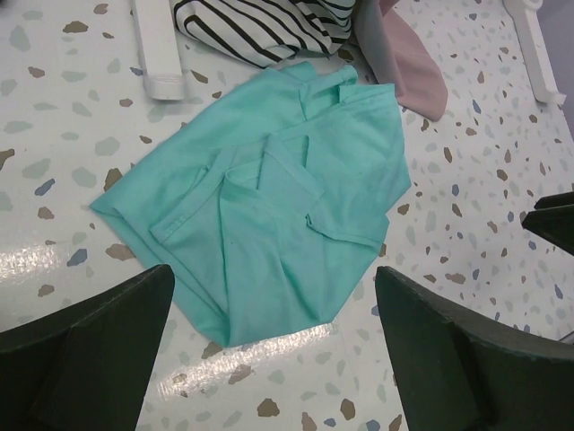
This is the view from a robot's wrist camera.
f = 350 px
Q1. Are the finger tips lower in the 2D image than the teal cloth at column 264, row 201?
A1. yes

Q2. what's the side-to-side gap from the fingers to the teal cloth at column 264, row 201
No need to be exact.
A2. left by 16 millimeters

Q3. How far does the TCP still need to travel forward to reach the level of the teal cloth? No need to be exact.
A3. roughly 134 millimeters

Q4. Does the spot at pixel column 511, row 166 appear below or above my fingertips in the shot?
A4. above

